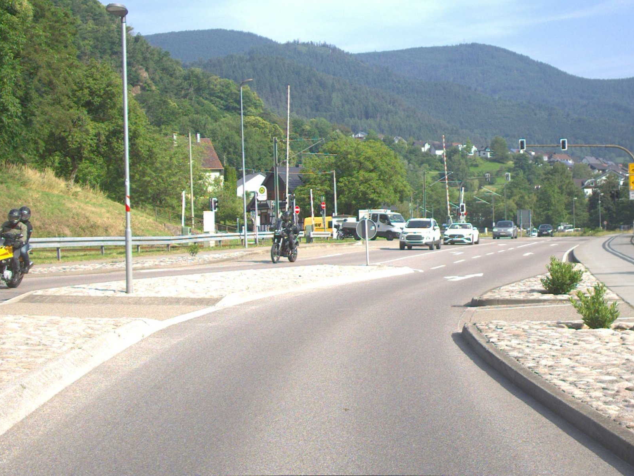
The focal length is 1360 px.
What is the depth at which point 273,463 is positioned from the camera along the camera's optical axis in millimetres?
8318

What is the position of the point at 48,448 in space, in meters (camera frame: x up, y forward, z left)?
(-1.37, 8.94, 1.76)

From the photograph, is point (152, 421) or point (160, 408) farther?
point (160, 408)

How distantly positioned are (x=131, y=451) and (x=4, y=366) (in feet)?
13.9

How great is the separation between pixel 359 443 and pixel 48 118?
6824 cm

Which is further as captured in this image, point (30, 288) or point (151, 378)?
point (30, 288)

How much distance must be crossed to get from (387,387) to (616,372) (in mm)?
2124

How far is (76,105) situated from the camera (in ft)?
251

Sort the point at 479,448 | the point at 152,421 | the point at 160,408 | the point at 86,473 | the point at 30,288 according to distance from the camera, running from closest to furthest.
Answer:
1. the point at 86,473
2. the point at 479,448
3. the point at 152,421
4. the point at 160,408
5. the point at 30,288

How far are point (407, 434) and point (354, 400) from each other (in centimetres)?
202

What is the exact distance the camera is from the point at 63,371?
12.5 meters

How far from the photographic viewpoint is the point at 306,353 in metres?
16.5

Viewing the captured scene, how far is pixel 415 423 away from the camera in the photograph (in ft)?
33.5

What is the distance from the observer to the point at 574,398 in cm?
1075

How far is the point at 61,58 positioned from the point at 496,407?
68459mm

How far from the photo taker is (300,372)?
14.2m

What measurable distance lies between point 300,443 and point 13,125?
212 feet

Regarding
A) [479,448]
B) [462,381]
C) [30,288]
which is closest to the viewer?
[479,448]

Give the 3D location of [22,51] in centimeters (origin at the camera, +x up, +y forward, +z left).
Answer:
(951, 6998, 1516)

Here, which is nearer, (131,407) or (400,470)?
(400,470)

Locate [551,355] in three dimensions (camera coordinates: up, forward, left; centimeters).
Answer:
(-126, 1466, -254)

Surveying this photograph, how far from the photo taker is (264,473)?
8.00 m

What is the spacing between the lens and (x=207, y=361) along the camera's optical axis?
15431 millimetres
